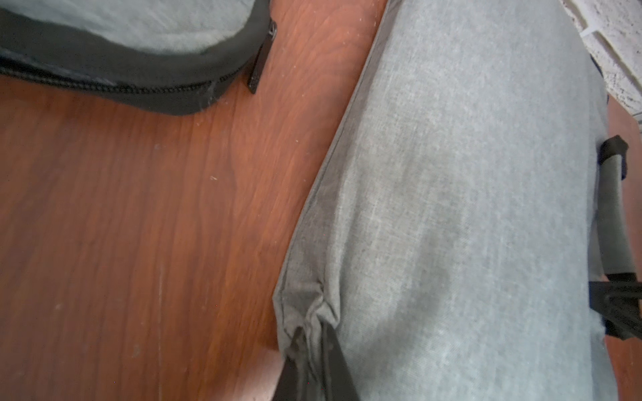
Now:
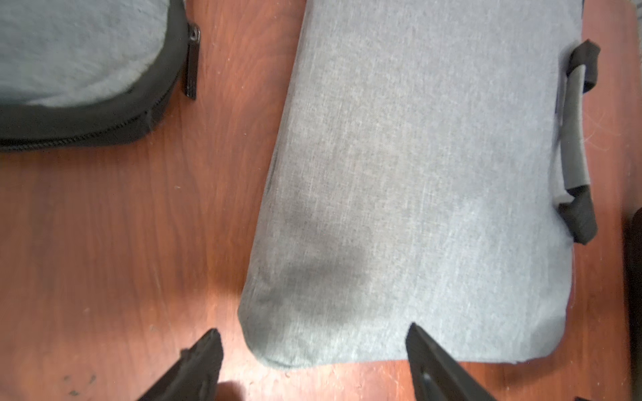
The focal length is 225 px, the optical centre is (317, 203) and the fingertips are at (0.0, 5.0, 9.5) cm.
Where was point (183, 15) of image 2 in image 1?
[267, 8]
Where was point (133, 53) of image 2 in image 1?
[211, 26]
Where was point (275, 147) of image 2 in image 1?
[324, 161]
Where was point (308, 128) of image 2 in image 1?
[377, 146]
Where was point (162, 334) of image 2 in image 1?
[145, 362]
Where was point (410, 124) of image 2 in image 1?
[487, 161]
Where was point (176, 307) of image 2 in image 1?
[174, 326]
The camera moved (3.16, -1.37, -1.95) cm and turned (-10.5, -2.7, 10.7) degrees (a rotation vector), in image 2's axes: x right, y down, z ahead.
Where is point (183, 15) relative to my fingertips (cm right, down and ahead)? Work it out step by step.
Match in image 1: (267, 8)
Lens distortion: small
With the camera's turn undone = (267, 8) rotated by (10.5, 2.7, -10.7) degrees = (223, -59)
Shift in y = -59 − 15 = -74 px
Pixels from centre = -59 − 203 = -262 px
Depth = (focal length × move down − pixels from centre × move ahead) ÷ shift = (225 × (-1.37) − (-262) × (-1.95)) ÷ (-74) = (-308.25 − 510.9) ÷ (-74) = -819.15 ÷ (-74) = 11.1 cm
Right of the camera ≈ -6.7 cm
Down from the camera ≈ -8.7 cm
From the fingertips = (right, down, depth) − fingertips = (-6.7, -8.7, 11.1) − (0.0, 5.0, 9.5) = (-6.7, -13.7, 1.6) cm
Between the fingers? no
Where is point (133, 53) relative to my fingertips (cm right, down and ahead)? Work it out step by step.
Match in image 1: (211, 26)
Lens distortion: small
With the camera's turn undone = (211, 26) rotated by (10.5, 2.7, -10.7) degrees = (167, -19)
Shift in y = -19 − 53 = -72 px
Pixels from centre = -19 − 203 = -222 px
Depth = (focal length × move down − pixels from centre × move ahead) ÷ shift = (225 × (-1.37) − (-222) × (-1.95)) ÷ (-72) = (-308.25 − 432.9) ÷ (-72) = -741.15 ÷ (-72) = 10.3 cm
Right of the camera ≈ -8.5 cm
Down from the camera ≈ -6.5 cm
From the fingertips = (right, down, depth) − fingertips = (-8.5, -6.5, 10.3) − (0.0, 5.0, 9.5) = (-8.5, -11.5, 0.8) cm
Between the fingers? no
